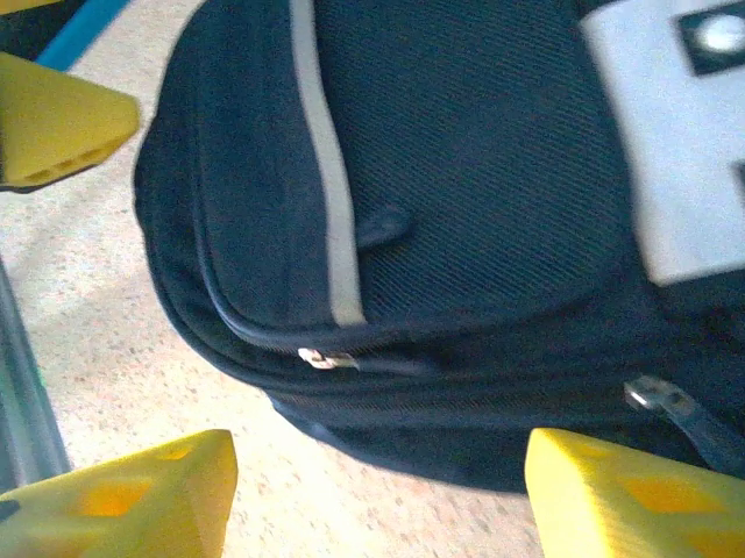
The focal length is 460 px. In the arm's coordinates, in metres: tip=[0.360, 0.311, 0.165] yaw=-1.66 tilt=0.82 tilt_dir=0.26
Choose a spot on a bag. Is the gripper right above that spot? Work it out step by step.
Bag: pixel (387, 202)
Going straight down, the gripper lands at: (461, 437)
Error right in the picture ~ -0.016 m
Error up in the picture ~ 0.084 m
Picture right, in the arm's axes = (cos(yaw), sin(yaw)) = (cos(-1.66), sin(-1.66)) = (-0.089, -0.996)
Picture up, in the arm's axes = (-sin(yaw), cos(yaw)) = (0.996, -0.089)
Move = error right * picture right + error up * picture up = -0.016 * (-0.089, -0.996) + 0.084 * (0.996, -0.089) = (0.085, 0.008) m
Goal = tip + move = (0.360, 0.311) + (0.085, 0.008) = (0.445, 0.319) m
Length of the move = sqrt(0.085**2 + 0.008**2) = 0.085 m
Lined up (within 0.02 m)? 0.085 >= 0.02, so no
